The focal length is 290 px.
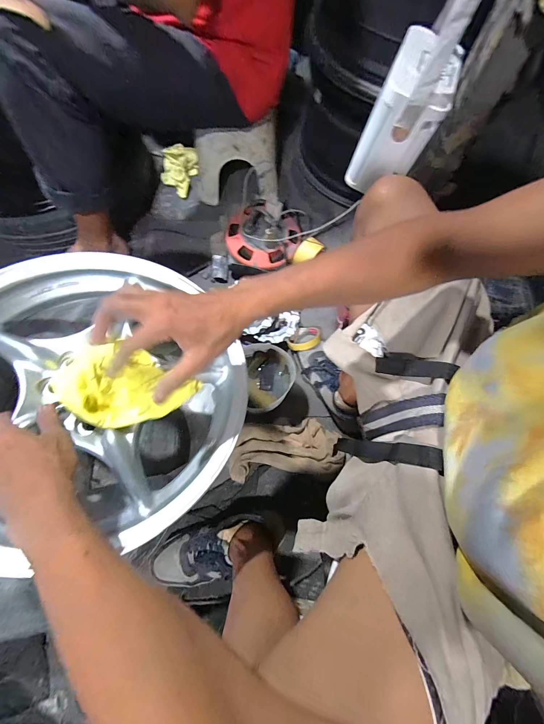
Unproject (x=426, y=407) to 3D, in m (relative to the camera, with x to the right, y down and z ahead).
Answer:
(0.185, 0.055, 0.348)

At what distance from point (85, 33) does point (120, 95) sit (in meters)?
0.078

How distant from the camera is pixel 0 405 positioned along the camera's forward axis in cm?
66.7

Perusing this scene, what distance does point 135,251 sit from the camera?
2.753 feet

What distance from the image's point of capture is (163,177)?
891 mm

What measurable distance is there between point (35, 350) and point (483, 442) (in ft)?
1.725

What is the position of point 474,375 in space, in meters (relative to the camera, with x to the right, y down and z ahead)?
(0.213, 0.015, 0.305)

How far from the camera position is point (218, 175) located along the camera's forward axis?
2.678ft

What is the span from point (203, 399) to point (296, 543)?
271 mm

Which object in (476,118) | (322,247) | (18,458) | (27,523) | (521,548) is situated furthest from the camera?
(322,247)

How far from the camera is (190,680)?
164mm

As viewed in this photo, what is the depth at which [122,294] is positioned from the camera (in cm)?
30.7

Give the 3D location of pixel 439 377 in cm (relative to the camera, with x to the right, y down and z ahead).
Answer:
(20.8, 1.9, 36.1)

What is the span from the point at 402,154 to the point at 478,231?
33.5 cm

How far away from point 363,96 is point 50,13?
1.962ft

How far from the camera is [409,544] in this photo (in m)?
0.309

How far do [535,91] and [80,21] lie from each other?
1114mm

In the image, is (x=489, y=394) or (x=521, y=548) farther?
(x=489, y=394)

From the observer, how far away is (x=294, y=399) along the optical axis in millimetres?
734

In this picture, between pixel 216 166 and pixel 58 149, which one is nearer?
pixel 58 149

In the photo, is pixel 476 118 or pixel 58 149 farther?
pixel 58 149

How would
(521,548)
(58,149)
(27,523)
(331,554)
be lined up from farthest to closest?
(58,149), (331,554), (27,523), (521,548)

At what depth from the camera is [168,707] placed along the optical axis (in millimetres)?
152
